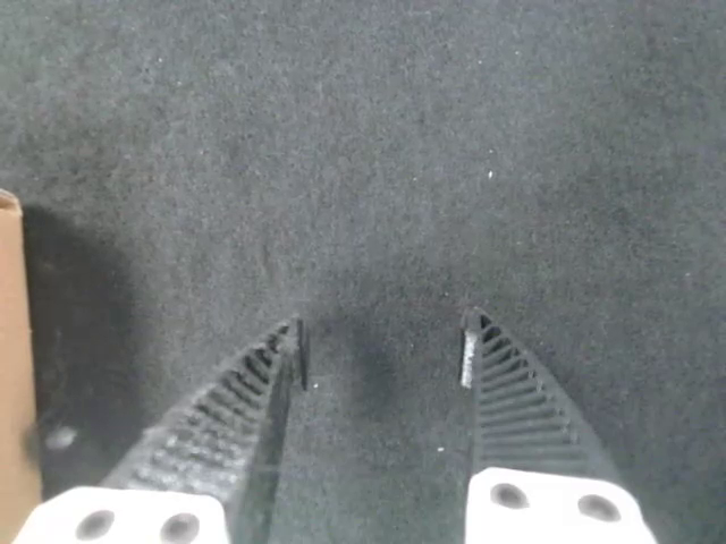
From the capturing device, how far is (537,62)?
14.8 cm

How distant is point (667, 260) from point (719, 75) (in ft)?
0.183

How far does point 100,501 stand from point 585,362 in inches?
4.77

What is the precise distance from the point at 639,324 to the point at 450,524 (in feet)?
0.247

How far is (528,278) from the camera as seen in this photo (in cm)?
14.4

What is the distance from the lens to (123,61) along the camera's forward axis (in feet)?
0.496

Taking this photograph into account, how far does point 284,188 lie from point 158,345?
0.057 m

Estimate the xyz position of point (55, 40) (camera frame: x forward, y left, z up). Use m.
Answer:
(0.152, 0.089, 0.067)

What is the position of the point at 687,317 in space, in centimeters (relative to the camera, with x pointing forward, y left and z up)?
(14.2, -9.1, -1.4)

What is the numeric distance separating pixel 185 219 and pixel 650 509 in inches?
5.97

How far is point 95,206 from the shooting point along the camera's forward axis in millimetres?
148

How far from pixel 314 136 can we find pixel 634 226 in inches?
3.68

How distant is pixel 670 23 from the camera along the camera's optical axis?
148 millimetres

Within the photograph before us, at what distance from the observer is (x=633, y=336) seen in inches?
5.61

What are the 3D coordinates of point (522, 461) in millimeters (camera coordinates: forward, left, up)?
(81, -26, -31)

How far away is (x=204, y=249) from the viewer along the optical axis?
14.7cm

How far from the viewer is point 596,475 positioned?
77mm

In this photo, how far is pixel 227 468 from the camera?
3.21 inches
